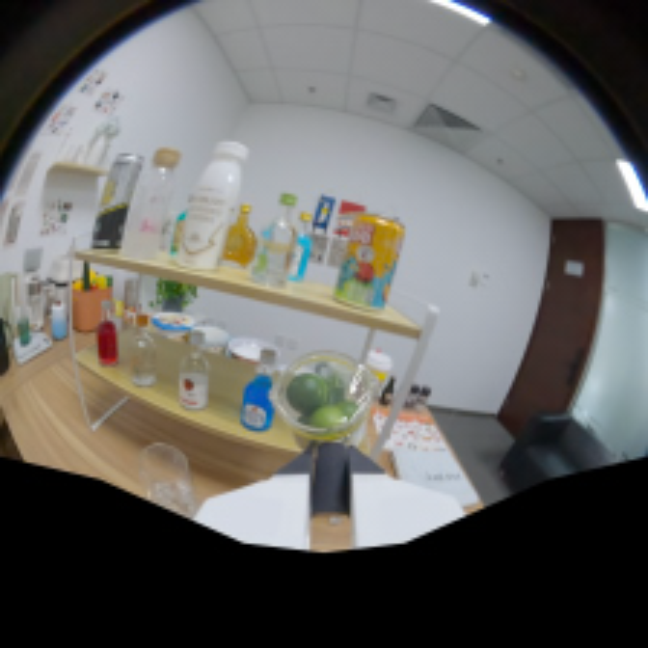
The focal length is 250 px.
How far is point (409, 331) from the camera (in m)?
0.229
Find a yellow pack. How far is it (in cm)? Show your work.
Position in the image: (368, 261)
Endpoints: (344, 254), (394, 268)
Apparent size = √((394 - 344)² + (268 - 254)²) = 52 px
Actual size ≈ 5.0 cm
Depth = focal length × actual size / apparent size = 250 × 5.0 / 52 = 24.0 cm
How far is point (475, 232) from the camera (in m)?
1.943
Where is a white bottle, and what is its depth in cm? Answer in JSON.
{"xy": [215, 203], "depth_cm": 21.6}
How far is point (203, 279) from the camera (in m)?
0.217
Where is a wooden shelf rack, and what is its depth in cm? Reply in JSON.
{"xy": [218, 282], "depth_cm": 21.8}
